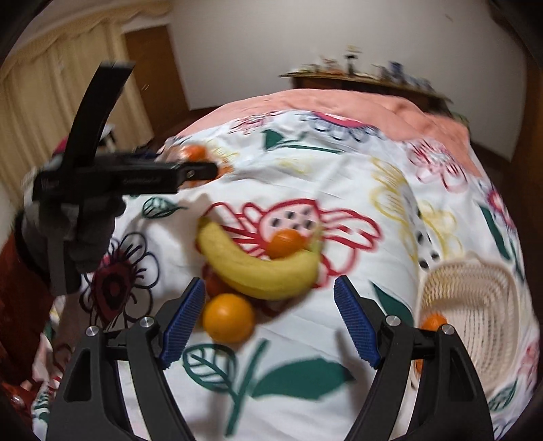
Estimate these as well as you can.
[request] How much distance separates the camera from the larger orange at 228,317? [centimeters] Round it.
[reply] 14
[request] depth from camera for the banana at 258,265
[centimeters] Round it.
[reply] 16
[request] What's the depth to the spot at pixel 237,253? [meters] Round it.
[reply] 0.17
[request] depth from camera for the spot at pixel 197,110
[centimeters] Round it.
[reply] 345
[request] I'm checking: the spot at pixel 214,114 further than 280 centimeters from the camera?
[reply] No
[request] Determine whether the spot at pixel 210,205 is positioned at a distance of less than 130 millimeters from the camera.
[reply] No
